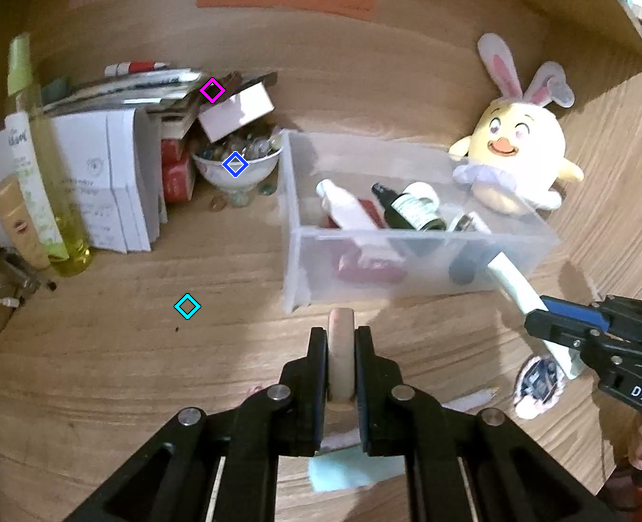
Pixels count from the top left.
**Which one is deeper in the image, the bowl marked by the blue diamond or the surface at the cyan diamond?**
bowl marked by the blue diamond

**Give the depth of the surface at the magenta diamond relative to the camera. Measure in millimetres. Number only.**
270

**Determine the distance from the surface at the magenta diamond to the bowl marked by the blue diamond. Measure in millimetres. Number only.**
105

